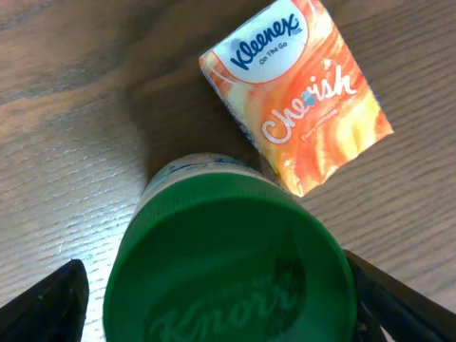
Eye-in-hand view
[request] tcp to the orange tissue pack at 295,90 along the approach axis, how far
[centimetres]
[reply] 5.6
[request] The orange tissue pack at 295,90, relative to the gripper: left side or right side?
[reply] right
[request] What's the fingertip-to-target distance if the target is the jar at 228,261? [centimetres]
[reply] 2.6
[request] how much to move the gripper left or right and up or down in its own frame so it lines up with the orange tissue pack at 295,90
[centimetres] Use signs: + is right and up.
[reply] [3.8, 4.8]
